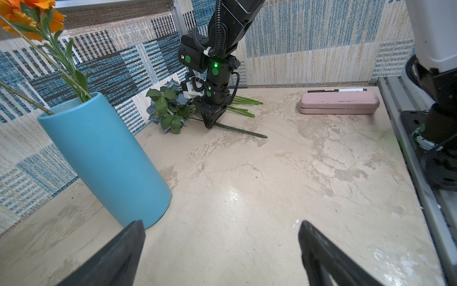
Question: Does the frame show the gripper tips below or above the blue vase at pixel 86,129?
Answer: below

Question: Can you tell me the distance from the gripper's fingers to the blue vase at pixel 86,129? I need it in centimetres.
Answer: 20.0

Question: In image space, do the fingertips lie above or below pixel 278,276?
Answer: above

